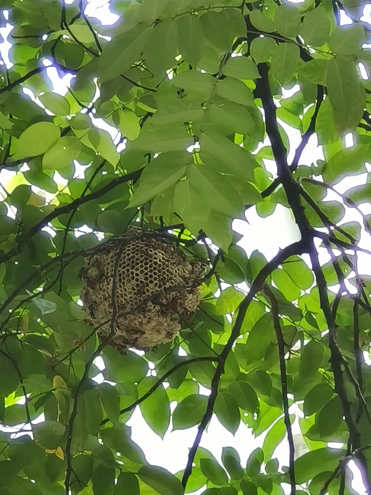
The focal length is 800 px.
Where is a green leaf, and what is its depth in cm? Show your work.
Pixel: (345, 93)
Edge pixels: (340, 58), (349, 129)
Apparent span = sqrt((349 - 340)^2 + (129 - 58)^2) = 72 px
True span ≈ 7.7 cm
Depth = focal length * true span / apparent span = 800 * 7.7 / 72 = 85.6 cm
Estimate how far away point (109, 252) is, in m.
1.032
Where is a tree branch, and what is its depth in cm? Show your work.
Pixel: (231, 342)
Edge pixels: (181, 482), (294, 243)
Apparent span = sqrt((294 - 181)^2 + (482 - 243)^2) = 264 px
True span ≈ 34.0 cm
Depth = focal length * true span / apparent span = 800 * 34.0 / 264 = 103.0 cm
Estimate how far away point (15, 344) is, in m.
1.070
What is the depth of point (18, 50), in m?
1.211
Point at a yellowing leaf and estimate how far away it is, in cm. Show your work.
Pixel: (36, 139)
Edge pixels: (14, 157), (57, 126)
Apparent span = sqrt((57 - 14)^2 + (157 - 126)^2) = 53 px
True span ≈ 6.6 cm
Depth = focal length * true span / apparent span = 800 * 6.6 / 53 = 99.6 cm
